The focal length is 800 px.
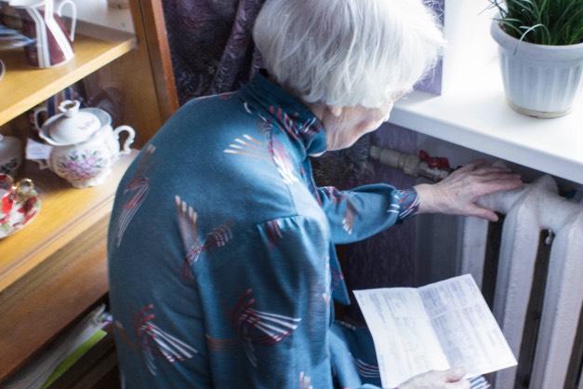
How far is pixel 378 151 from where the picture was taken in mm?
1610

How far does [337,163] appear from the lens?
5.46ft

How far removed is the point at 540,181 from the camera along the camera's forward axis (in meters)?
1.40

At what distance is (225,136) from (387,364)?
1.66 ft

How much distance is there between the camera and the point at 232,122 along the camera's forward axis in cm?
111

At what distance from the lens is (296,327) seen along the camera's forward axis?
1.07 m

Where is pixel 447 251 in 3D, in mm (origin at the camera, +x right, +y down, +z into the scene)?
(334, 122, 1697)

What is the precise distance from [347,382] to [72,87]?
0.72 metres

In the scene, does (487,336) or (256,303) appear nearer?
(256,303)

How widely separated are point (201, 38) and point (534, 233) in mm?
734

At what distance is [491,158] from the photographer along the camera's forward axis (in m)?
1.50

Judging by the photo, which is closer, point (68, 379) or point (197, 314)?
point (197, 314)

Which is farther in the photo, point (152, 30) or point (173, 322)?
point (152, 30)

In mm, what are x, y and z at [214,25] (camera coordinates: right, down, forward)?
(-149, -327, 1557)

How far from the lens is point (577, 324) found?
4.90 ft

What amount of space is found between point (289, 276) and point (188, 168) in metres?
0.20

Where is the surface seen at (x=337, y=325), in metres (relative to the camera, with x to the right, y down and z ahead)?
(0.09, 0.24, 1.48)

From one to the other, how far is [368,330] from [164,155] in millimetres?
572

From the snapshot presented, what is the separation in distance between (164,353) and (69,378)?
46 cm

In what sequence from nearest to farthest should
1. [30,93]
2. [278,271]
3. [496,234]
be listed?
[278,271] < [30,93] < [496,234]

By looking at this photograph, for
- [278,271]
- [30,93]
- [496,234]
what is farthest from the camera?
[496,234]

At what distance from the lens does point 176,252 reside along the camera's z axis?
1055 millimetres

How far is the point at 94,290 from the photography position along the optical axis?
1438mm
